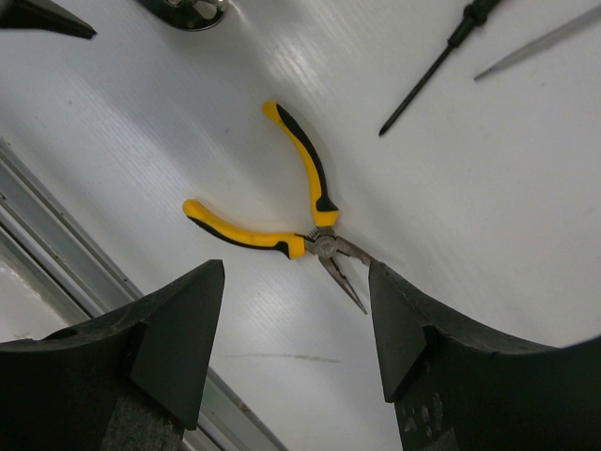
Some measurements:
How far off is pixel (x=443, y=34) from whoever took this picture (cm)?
23.5
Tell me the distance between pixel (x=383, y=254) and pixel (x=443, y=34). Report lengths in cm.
15.2
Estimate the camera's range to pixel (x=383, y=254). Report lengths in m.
0.269
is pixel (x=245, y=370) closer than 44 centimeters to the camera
yes
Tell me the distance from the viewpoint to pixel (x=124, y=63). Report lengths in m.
0.252
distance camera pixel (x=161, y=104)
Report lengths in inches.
10.1
